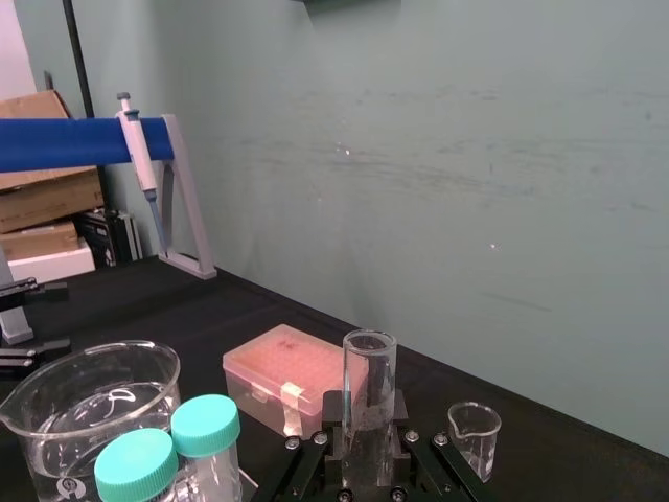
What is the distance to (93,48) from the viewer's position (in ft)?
5.057

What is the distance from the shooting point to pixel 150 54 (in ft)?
4.184

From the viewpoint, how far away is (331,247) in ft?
3.138

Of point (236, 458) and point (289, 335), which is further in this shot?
point (289, 335)

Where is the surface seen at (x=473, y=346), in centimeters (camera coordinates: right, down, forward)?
(25.3, 16.8, 77.2)

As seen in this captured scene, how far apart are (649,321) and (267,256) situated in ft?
2.812

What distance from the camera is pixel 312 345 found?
410 mm

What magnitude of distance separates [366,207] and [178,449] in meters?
0.694

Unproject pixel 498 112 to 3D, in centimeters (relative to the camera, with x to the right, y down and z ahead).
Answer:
(24.5, -22.3, 62.8)

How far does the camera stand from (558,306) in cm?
64.4

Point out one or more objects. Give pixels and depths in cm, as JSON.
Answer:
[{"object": "tube", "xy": [369, 387], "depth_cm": 14.3}]

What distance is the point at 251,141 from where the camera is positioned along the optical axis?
1.049 m

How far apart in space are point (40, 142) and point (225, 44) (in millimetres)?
613

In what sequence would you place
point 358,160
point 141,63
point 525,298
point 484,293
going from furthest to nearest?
point 141,63 → point 358,160 → point 484,293 → point 525,298

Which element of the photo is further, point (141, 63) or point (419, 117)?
point (141, 63)

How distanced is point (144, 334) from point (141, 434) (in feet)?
1.249

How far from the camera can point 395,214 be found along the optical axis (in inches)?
31.85

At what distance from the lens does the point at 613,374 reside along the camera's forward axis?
0.616 meters
